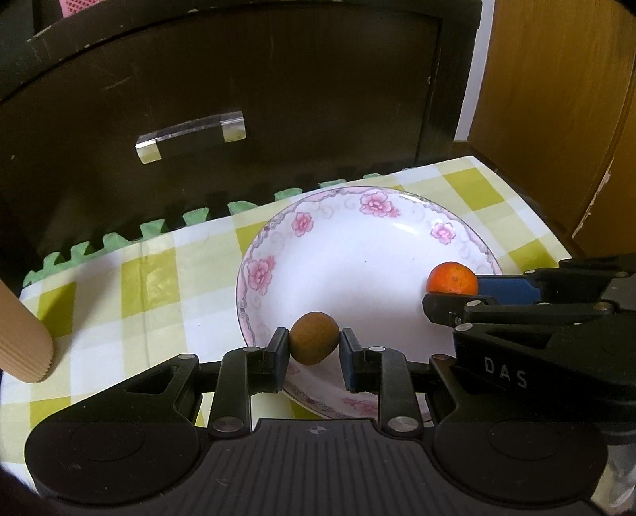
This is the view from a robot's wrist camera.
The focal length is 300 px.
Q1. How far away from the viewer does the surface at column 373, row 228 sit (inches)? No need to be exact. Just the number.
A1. 9

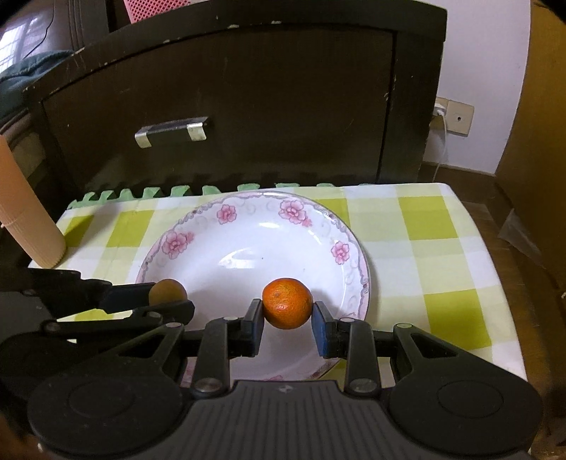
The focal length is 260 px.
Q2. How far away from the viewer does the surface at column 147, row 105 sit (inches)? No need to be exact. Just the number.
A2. 9

